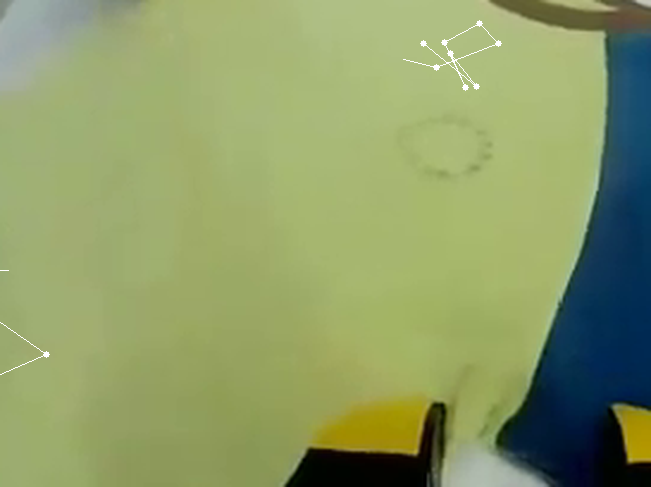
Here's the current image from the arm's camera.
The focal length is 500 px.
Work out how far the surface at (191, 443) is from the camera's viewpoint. 0.138 m
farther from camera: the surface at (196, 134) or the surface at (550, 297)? the surface at (196, 134)
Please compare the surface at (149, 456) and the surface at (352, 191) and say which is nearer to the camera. the surface at (149, 456)
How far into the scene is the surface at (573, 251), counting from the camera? 0.137 m
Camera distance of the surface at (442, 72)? 0.202 m
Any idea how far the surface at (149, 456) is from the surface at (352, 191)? 0.112 m
